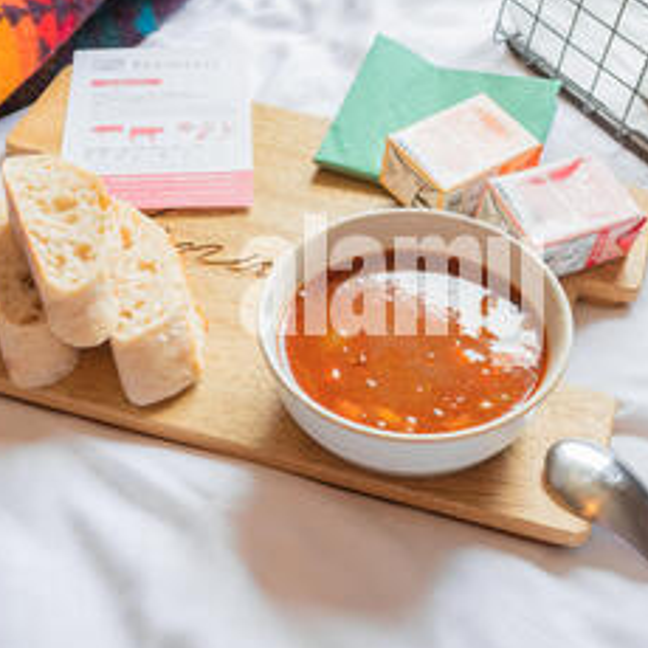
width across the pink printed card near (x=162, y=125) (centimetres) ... 10.5
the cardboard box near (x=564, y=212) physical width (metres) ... 0.055
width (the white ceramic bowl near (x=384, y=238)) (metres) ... 0.133
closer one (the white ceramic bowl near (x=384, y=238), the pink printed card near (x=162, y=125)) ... white ceramic bowl
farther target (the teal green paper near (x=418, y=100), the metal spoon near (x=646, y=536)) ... teal green paper
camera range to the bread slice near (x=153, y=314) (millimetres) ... 521
